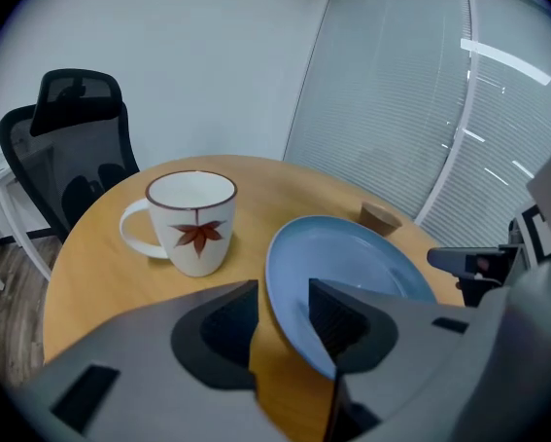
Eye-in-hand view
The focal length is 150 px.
**Question:** how far away is the spot at pixel (155, 215) from the plate @ (351, 259)
**Answer:** 25.9 cm

**Question:** What's the camera depth reading for the plate @ (351, 259)?
**Answer:** 21.8 cm

**Question:** What distance is the spot at pixel (155, 215) from the camera at?
**Answer:** 10.7 cm

**Question:** Say the depth of the spot at pixel (243, 175).
**Answer:** 43.2 cm

